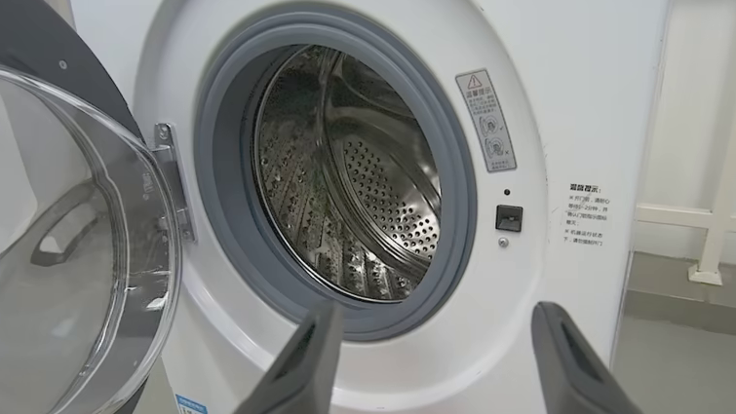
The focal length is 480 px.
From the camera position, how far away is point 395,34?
37.4 centimetres

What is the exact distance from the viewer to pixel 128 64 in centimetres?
51.2

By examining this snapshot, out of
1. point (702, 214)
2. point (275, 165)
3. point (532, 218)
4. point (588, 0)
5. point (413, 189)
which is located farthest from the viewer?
point (702, 214)

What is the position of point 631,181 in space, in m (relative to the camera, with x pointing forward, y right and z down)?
(0.302, 0.173, -0.017)

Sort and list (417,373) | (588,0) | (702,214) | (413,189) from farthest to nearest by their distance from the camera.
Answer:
(702,214), (413,189), (417,373), (588,0)

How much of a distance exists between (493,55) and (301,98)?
0.356 metres

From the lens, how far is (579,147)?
12.34 inches

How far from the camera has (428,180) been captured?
70.2cm

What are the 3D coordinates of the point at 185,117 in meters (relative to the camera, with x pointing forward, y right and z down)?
(0.519, -0.186, -0.091)

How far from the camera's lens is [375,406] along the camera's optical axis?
1.600 feet

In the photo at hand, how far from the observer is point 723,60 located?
2.878ft

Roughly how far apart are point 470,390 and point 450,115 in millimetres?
243

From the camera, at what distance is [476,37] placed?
1.115ft

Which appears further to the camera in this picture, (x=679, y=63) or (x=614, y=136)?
(x=679, y=63)

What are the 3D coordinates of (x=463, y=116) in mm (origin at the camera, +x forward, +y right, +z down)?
(368, 73, -70)

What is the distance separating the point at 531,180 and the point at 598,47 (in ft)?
0.335

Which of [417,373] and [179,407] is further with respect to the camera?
[179,407]

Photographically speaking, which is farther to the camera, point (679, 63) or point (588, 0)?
point (679, 63)

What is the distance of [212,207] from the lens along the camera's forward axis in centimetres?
53.8

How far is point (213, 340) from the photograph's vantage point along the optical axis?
582 mm

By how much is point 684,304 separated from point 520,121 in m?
0.833

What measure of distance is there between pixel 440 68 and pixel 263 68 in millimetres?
197

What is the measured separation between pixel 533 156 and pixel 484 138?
4.0 centimetres
